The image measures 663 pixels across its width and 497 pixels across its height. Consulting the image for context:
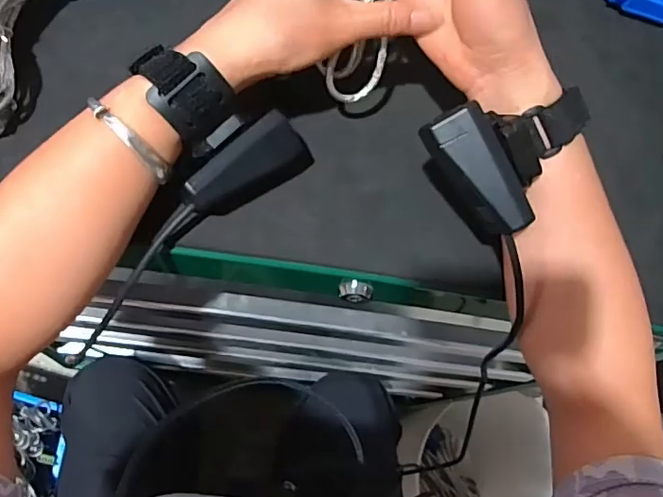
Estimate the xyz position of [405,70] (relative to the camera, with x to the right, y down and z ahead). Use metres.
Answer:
(0.056, -0.130, 0.408)

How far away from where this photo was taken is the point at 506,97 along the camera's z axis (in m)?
0.301

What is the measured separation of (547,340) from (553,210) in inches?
3.08

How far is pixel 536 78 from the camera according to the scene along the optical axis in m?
0.292

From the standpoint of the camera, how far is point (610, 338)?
31.3 centimetres

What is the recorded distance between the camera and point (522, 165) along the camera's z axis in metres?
0.291

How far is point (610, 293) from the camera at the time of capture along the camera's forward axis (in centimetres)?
30.9

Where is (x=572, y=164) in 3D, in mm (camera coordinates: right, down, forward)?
(136, -50, 307)

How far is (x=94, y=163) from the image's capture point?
0.863 feet

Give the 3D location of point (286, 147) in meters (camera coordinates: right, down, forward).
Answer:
(-0.024, -0.057, 0.324)

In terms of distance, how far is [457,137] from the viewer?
11.29 inches

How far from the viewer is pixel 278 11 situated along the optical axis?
0.283 m

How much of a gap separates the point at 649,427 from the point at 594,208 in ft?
0.438

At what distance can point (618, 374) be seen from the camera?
31.1 centimetres

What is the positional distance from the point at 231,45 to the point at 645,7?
461 mm
